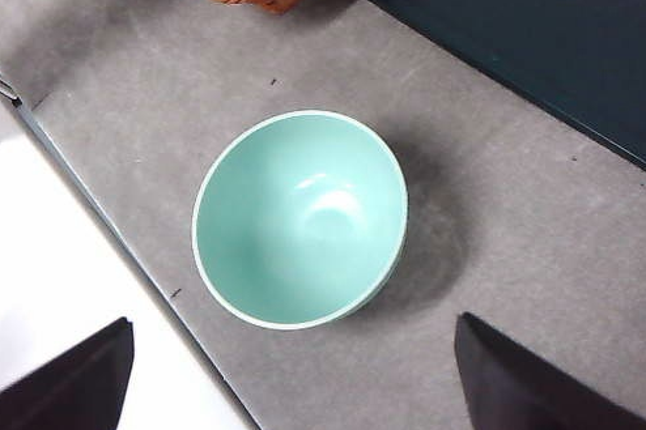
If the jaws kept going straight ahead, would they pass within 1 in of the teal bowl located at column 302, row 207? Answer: nope
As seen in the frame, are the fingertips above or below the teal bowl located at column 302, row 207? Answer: Below.
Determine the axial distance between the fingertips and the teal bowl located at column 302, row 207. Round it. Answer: Approximately 23 cm.
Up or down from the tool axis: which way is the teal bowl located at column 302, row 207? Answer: Down.
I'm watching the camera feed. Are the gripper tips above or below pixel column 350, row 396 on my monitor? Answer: Above.
